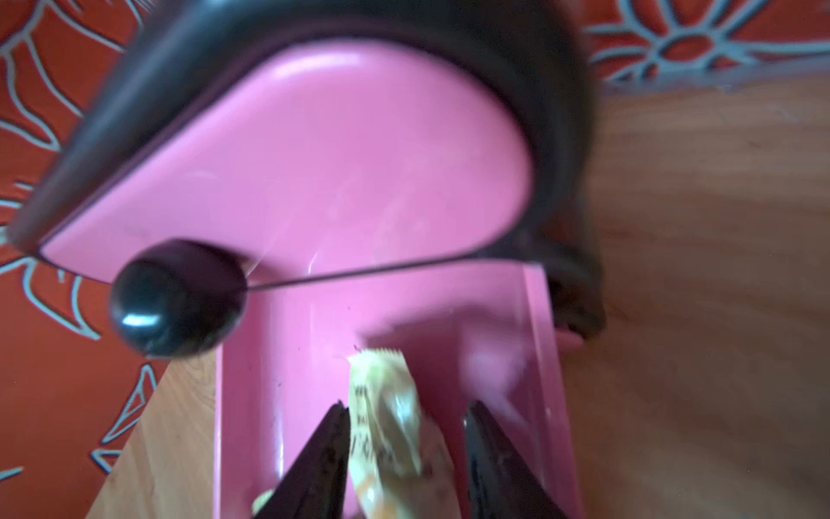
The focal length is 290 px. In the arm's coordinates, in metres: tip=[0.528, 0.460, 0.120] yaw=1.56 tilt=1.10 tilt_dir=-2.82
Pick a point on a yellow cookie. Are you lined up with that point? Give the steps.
Yellow cookie: at (385, 417)
Where the gripper would land if it went straight down: (430, 422)
Offset right in the picture ≈ -0.013 m
Offset up in the picture ≈ 0.001 m
Picture right, in the arm's axes = (cos(yaw), sin(yaw)) = (cos(1.56), sin(1.56)) = (0.011, 1.000)
Picture up, in the arm's axes = (-sin(yaw), cos(yaw)) = (-1.000, 0.011)
Move = offset right × picture right + offset up × picture up = -0.013 × (0.011, 1.000) + 0.001 × (-1.000, 0.011) = (-0.001, -0.013) m
Goal = tip + move = (0.528, 0.460) + (-0.001, -0.013) = (0.527, 0.447) m
Length of the move = √((-0.001)² + (-0.013)²) = 0.013 m
Lined up (within 0.02 m)? 0.013 < 0.02, so yes
